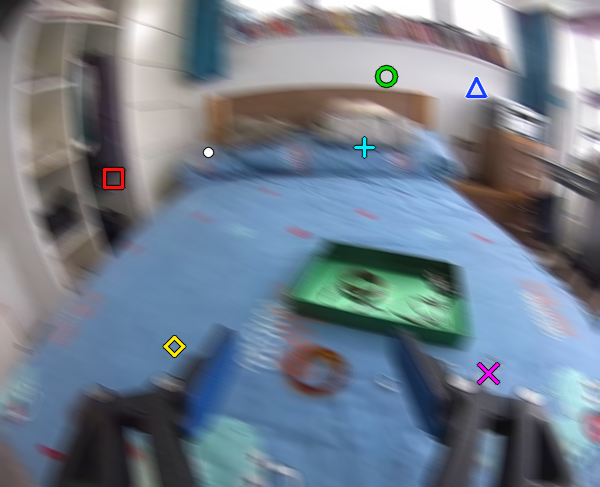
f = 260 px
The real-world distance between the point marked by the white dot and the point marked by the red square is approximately 2.0 feet.
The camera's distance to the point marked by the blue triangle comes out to 4.4 feet.
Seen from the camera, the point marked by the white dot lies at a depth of 4.5 feet.
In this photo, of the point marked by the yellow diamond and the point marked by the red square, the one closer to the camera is the point marked by the yellow diamond.
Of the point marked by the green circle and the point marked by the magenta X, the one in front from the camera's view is the point marked by the magenta X.
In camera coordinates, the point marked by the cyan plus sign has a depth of 4.1 feet.
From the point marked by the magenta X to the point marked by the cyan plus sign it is 3.9 feet.
